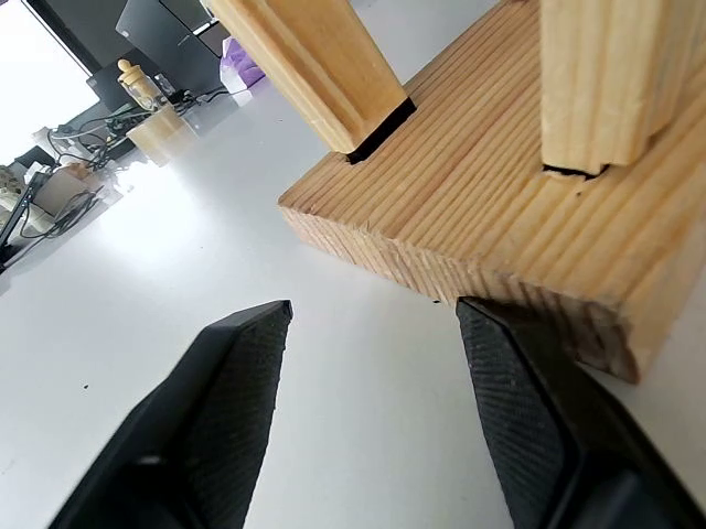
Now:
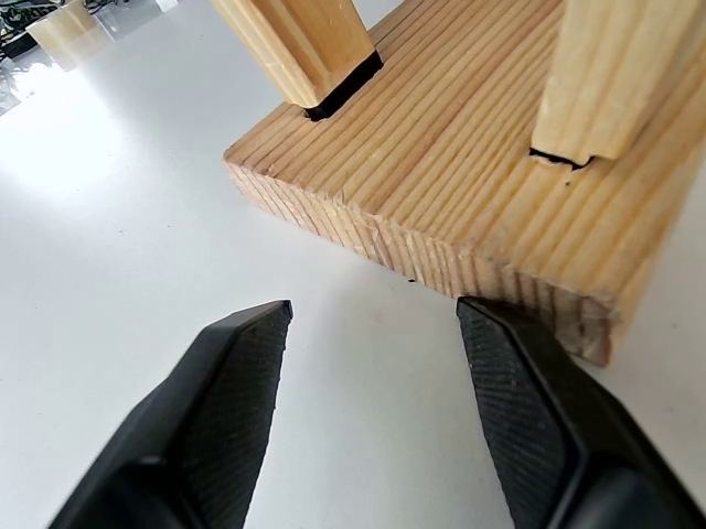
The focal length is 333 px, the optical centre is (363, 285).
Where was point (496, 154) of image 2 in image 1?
moved
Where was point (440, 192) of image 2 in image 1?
moved
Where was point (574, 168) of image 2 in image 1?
moved
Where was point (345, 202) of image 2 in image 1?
moved
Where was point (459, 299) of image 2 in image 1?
on the gripper
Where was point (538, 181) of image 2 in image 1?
moved
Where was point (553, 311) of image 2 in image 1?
on the gripper
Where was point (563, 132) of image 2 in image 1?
moved
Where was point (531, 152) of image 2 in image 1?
moved
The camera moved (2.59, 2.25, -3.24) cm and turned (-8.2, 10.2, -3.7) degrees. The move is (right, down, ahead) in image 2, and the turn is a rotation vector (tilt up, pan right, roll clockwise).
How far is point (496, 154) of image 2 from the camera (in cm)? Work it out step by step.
Same point in image 1: it moved, so can't triangulate
Depth ~ 10.0 cm
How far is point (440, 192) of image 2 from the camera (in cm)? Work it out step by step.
Same point in image 1: it moved, so can't triangulate
Depth ~ 9.6 cm
